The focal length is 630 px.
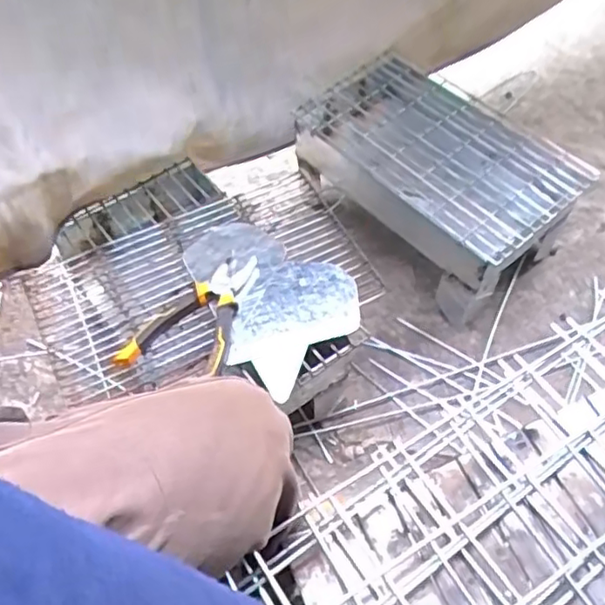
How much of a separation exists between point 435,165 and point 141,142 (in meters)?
0.410

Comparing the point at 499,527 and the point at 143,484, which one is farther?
the point at 499,527

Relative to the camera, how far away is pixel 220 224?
805 mm

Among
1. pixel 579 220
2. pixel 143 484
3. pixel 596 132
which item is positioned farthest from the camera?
pixel 596 132

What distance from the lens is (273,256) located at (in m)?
0.764

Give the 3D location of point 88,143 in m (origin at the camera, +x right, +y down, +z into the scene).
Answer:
(-0.279, -0.208, 0.827)

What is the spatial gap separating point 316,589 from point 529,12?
1.102 m

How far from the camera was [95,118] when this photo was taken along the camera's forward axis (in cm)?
78.2

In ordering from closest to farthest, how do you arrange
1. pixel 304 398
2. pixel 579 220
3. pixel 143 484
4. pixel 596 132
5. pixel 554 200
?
pixel 143 484 → pixel 304 398 → pixel 554 200 → pixel 579 220 → pixel 596 132

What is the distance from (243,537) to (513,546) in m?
0.177

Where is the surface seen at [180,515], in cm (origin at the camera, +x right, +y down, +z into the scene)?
(-5.7, 10.0, 29.7)

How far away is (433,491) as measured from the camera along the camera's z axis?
0.405 meters

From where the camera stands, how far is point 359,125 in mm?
1028

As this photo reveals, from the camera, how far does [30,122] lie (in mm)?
743

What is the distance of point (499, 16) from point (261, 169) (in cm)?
49.3

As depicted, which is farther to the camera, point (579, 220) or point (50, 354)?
point (579, 220)

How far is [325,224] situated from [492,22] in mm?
580

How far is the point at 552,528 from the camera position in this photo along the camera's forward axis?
0.394m

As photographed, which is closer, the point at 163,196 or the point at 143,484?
the point at 143,484

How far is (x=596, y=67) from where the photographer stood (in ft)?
4.088

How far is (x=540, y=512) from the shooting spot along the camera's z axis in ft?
1.313

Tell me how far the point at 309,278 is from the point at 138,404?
0.440m

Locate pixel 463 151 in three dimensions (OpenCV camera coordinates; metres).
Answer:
(0.229, -0.215, 0.896)
